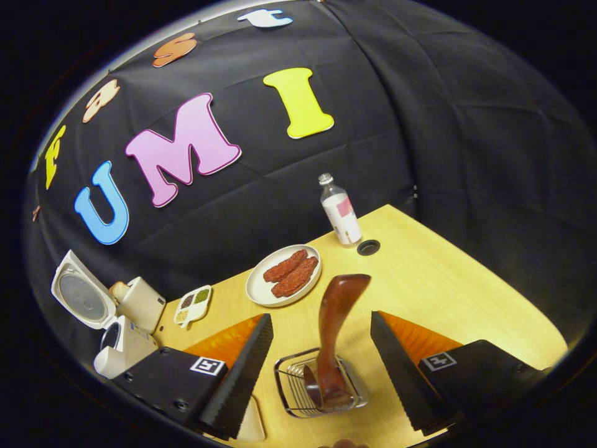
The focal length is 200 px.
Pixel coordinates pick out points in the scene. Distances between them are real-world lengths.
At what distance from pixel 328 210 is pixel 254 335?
0.36 metres

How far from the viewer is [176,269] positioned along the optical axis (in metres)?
0.64

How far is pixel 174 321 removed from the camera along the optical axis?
0.46 metres

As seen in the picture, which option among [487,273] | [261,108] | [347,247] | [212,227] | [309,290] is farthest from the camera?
[212,227]

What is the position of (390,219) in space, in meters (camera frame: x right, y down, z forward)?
(0.239, -0.013, 0.481)

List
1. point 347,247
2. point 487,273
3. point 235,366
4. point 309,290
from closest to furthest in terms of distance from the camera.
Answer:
point 235,366
point 487,273
point 309,290
point 347,247

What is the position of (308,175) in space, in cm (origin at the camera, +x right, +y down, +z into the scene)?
(2.9, -18.0, 63.3)

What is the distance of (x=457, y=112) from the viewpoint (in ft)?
1.23

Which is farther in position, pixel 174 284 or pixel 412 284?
pixel 174 284

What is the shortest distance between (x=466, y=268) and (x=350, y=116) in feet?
2.05

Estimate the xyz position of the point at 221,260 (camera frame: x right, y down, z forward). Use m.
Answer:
(-0.280, 0.145, 0.671)

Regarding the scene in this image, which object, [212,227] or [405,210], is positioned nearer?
[212,227]

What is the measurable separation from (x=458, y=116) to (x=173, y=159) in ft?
3.00

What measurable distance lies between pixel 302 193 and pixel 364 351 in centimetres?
54.4

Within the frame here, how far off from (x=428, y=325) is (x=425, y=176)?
65.3 centimetres

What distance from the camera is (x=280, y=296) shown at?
15.91 inches

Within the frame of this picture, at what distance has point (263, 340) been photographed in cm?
11.2

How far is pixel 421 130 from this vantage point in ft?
1.78

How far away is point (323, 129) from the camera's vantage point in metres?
0.59

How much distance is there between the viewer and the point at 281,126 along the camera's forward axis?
0.56 metres

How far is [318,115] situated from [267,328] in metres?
0.66

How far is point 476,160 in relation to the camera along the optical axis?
41.1cm
